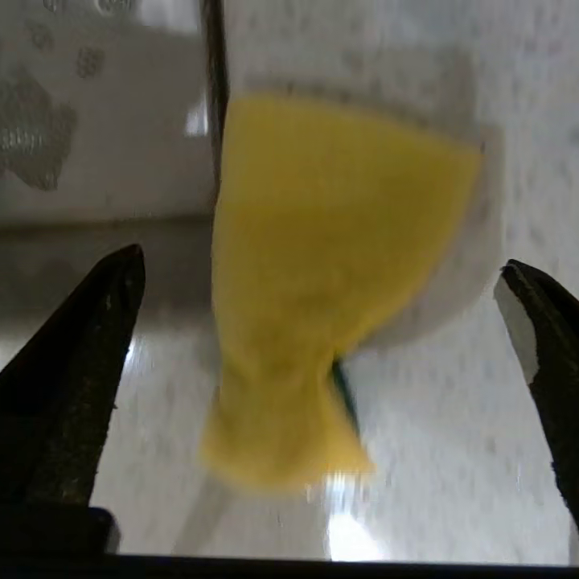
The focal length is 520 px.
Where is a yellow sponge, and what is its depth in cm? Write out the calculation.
Position in the image: (315, 202)
Edges: (316, 484), (356, 107)
Size in the image = √((356 - 316)² + (484 - 107)²) = 379 px
Actual size ≈ 9.6 cm
Distance = focal length × actual size / size in the image = 520 × 9.6 / 379 = 13.2 cm
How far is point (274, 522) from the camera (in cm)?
15.3
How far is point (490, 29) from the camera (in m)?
0.12
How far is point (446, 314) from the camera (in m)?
0.14
